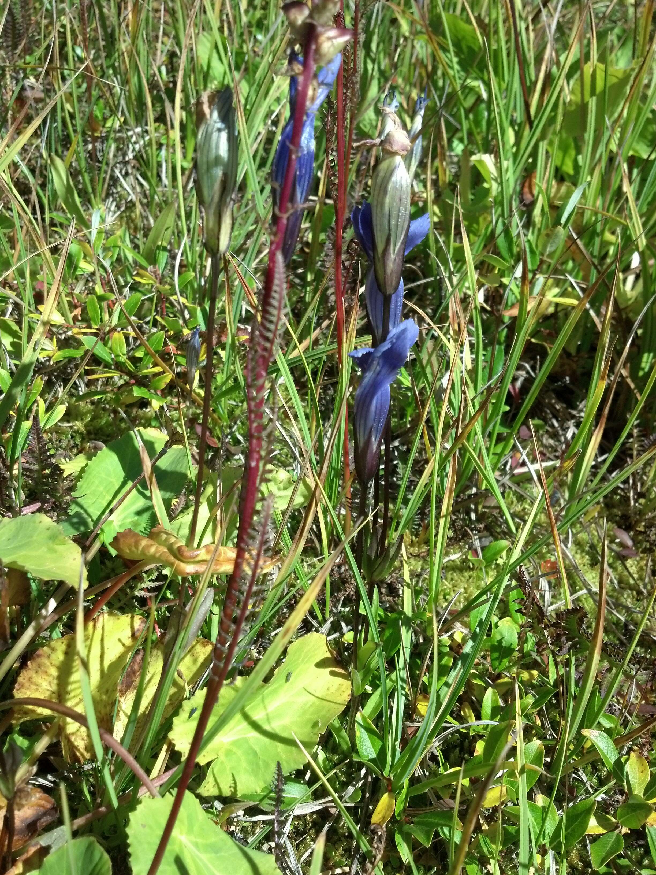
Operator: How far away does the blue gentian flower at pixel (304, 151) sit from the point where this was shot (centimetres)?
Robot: 25
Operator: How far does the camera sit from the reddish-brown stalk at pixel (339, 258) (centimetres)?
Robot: 30
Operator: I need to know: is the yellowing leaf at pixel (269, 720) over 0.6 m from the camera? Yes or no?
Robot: no
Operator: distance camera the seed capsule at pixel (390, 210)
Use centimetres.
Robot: 27
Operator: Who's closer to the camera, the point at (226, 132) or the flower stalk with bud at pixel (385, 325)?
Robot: point at (226, 132)
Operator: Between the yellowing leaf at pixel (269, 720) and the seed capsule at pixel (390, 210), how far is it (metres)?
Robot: 0.15
